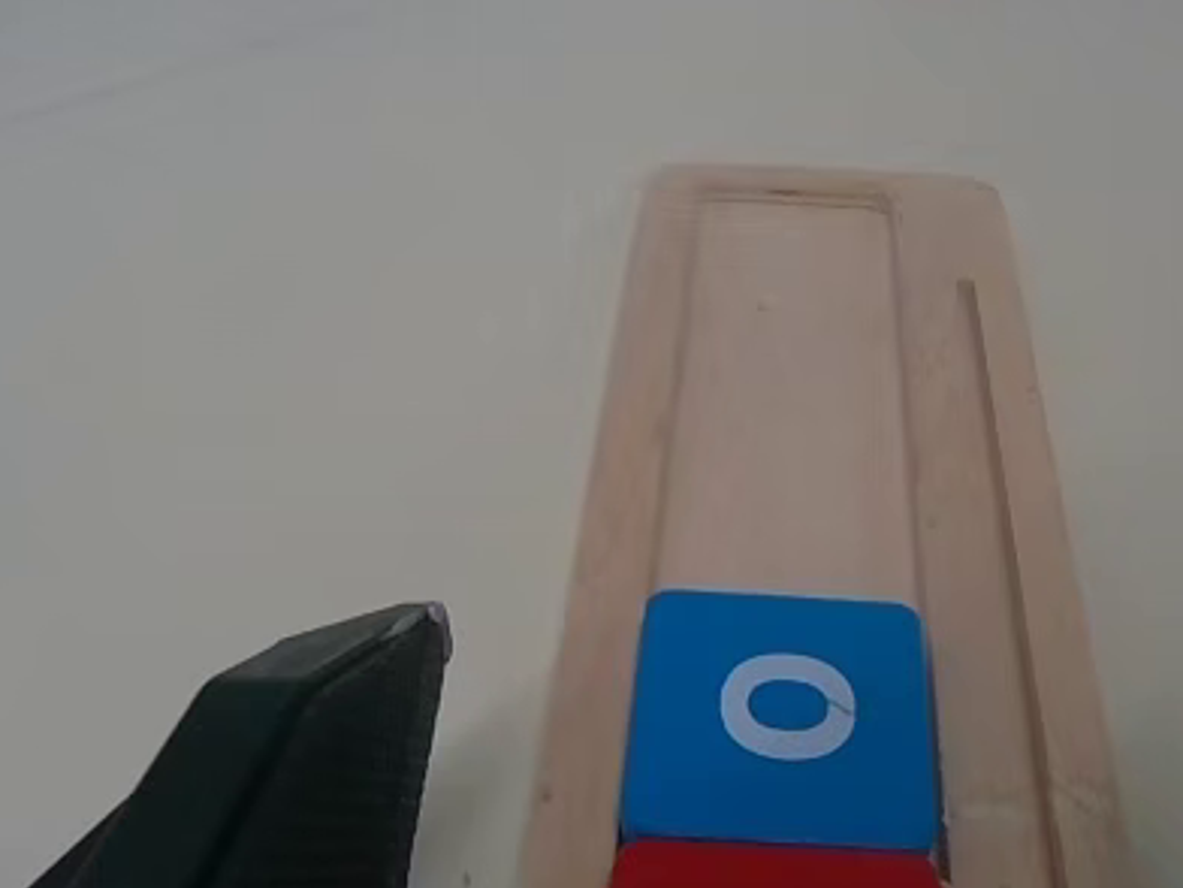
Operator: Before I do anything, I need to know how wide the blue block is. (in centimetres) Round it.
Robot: The blue block: about 3 cm.
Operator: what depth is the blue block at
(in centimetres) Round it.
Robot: It's roughly 12 cm from the lens.
